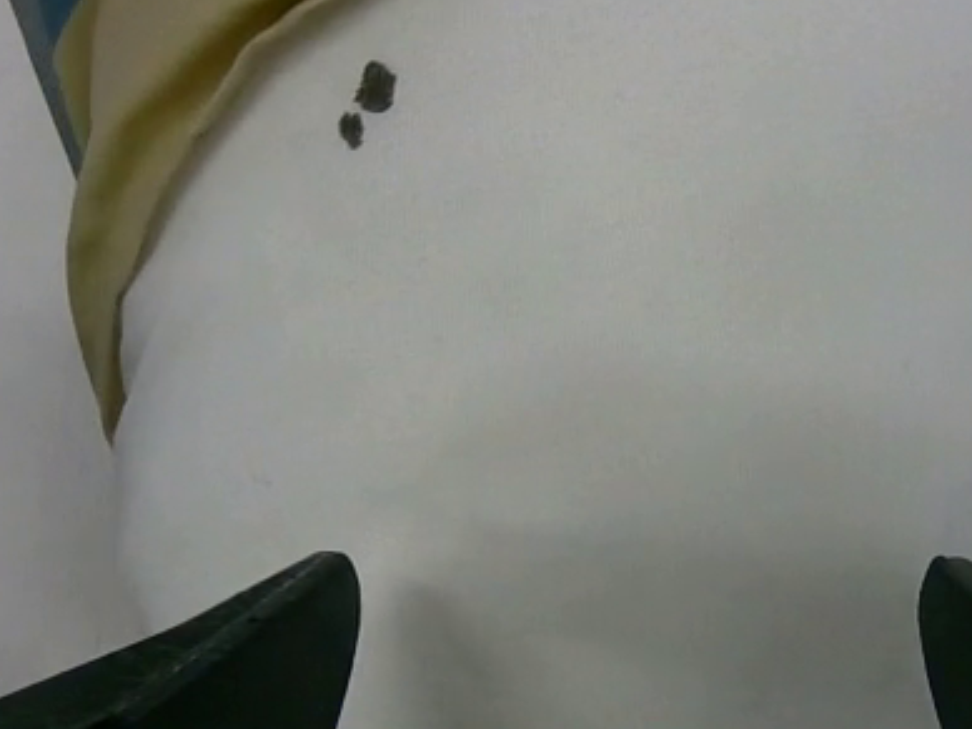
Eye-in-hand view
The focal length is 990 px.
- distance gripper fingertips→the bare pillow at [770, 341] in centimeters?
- Distance from the claw tips to the bare pillow at [770, 341] is estimated at 4.2 cm.
